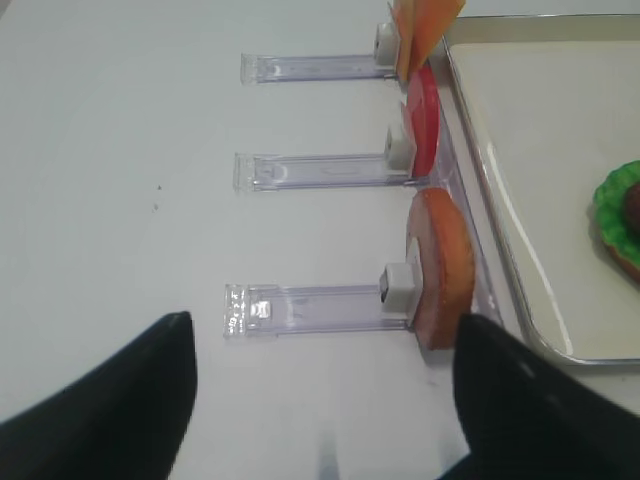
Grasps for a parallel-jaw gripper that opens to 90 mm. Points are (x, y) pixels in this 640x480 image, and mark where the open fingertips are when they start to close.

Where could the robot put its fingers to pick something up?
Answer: [[389, 105], [452, 124]]

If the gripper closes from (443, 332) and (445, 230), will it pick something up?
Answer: No

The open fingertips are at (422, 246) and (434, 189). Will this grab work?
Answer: No

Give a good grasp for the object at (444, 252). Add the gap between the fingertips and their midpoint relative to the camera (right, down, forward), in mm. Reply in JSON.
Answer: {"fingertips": [[383, 268], [500, 261]], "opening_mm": 68, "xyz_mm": [70, 27, 283]}

